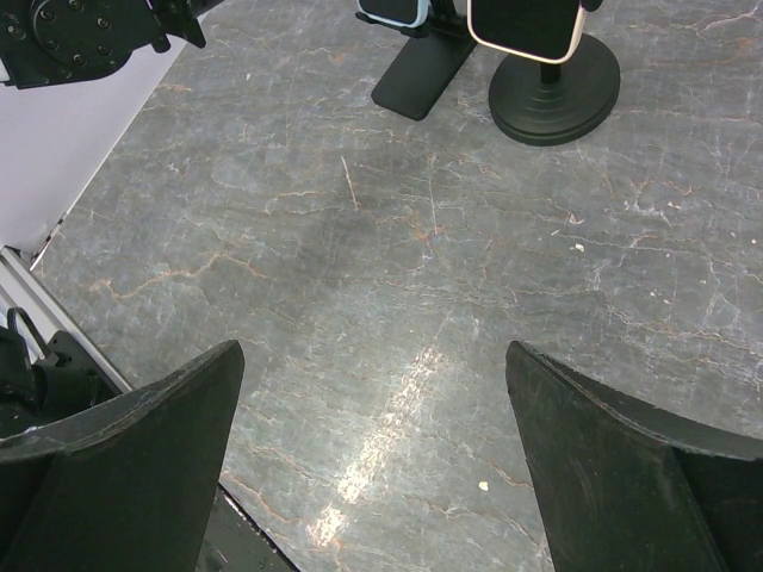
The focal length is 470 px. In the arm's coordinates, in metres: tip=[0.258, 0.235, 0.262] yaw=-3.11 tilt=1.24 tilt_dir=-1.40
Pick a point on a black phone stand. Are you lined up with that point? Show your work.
Black phone stand: at (554, 106)
Going straight down, the gripper lands at: (490, 412)
Gap right in the picture ≈ 0.082 m
Gap up in the picture ≈ 0.255 m
Picture right, in the arm's axes = (cos(yaw), sin(yaw)) = (cos(-3.11), sin(-3.11)) = (-1.000, -0.032)
Picture up, in the arm's axes = (-sin(yaw), cos(yaw)) = (0.032, -1.000)
Move = gap right × picture right + gap up × picture up = 0.082 × (-1.000, -0.032) + 0.255 × (0.032, -1.000) = (-0.074, -0.258) m
New position = tip + move = (0.258, 0.235) + (-0.074, -0.258) = (0.184, -0.023) m
Length of the move = √((-0.074)² + (-0.258)²) = 0.268 m
Lined up (within 0.02 m)? 0.268 ≥ 0.02, so no
